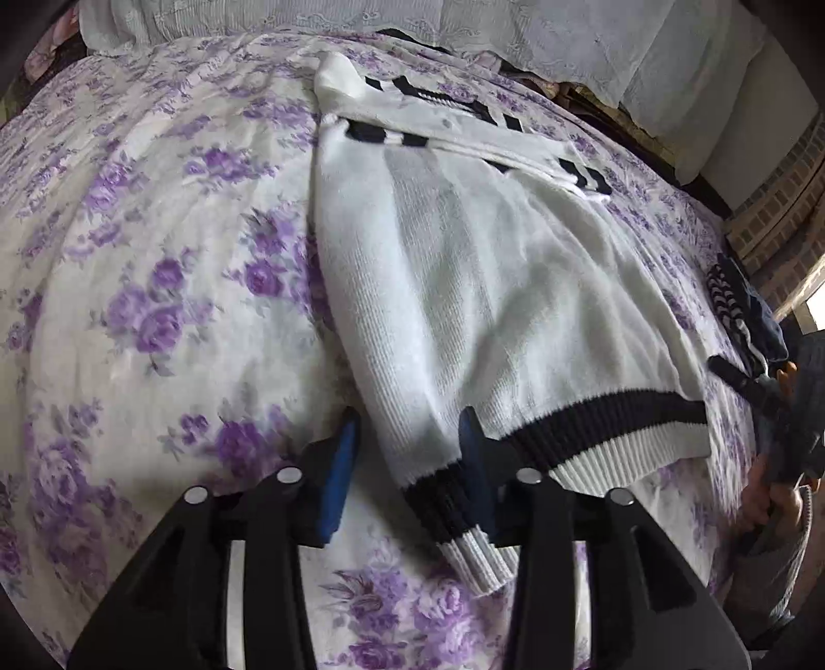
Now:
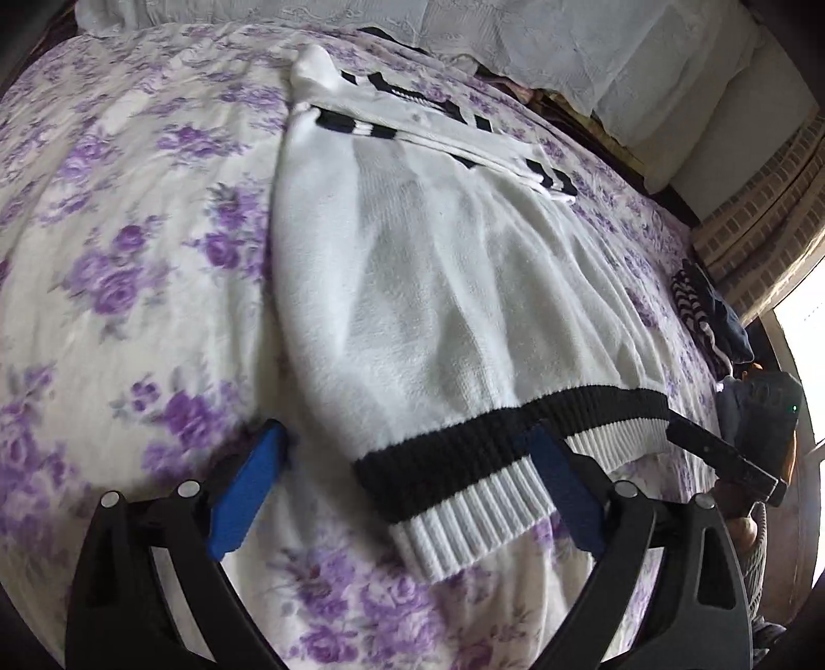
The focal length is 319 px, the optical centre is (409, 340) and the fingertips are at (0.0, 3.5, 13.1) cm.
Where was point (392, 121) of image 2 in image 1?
[422, 128]
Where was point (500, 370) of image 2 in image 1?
[539, 382]
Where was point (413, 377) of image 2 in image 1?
[451, 400]
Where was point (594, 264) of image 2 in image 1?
[631, 267]
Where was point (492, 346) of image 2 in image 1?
[532, 360]
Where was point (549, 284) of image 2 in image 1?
[588, 291]
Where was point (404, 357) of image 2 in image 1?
[443, 381]
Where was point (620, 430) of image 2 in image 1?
[655, 434]
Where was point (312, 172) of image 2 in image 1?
[347, 189]
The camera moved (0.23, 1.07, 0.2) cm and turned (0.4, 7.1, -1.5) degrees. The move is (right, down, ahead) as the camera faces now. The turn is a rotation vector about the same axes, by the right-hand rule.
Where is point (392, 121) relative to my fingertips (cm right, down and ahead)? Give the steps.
In image 1: (422, 128)
Lens distortion: too large to triangulate
Depth by eye ~ 23.7 cm
Right of the camera ~ -1.5 cm
Down from the camera ~ -19.7 cm
From the fingertips = (right, down, depth) - fingertips = (-1.5, -19.7, 23.7) - (0.0, 3.5, 13.1) = (-1.5, -23.2, 10.6) cm
Between the fingers? no
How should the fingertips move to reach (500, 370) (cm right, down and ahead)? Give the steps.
In image 1: (539, 382)
Lens distortion: too large to triangulate
Depth by eye ~ 14.7 cm
Right of the camera = (x - centre x) * depth / focal length = (500 - 409) * 14.7 / 319 = 4.2 cm
Down from the camera = (y - centre y) * depth / focal length = (370 - 340) * 14.7 / 319 = 1.4 cm
From the fingertips = (right, down, depth) - fingertips = (4.2, 1.4, 14.7) - (0.0, 3.5, 13.1) = (4.2, -2.1, 1.6) cm
Between the fingers? no
